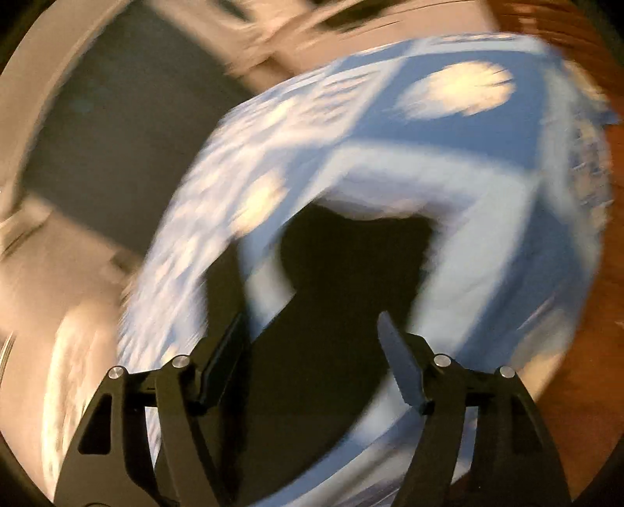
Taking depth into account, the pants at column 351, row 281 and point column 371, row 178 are 0.108 m apart.
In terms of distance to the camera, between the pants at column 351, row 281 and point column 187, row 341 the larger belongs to point column 187, row 341.
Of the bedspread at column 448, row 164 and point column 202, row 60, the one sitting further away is point column 202, row 60.
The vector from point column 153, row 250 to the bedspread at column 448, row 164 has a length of 1.515 m.
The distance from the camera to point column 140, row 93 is 1.797 m.
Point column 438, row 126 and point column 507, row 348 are 0.207 m apart.
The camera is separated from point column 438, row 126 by 0.194 m.
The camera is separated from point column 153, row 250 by 1.232 m.
